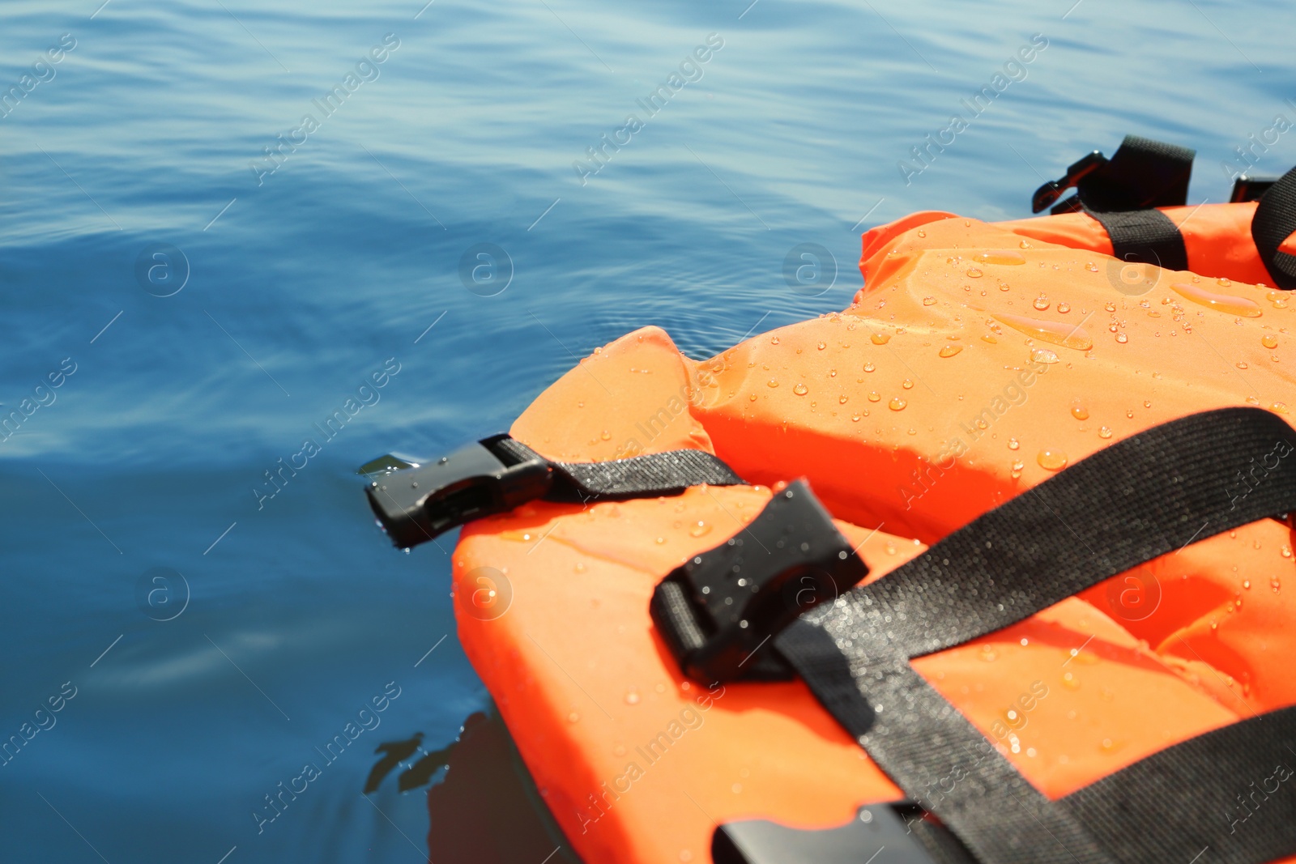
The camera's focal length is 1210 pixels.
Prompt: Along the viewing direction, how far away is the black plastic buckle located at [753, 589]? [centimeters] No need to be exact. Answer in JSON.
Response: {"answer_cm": 34}

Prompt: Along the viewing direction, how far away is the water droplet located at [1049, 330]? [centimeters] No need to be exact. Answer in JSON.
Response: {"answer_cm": 46}

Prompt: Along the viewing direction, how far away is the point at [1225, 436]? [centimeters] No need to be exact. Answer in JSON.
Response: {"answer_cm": 36}

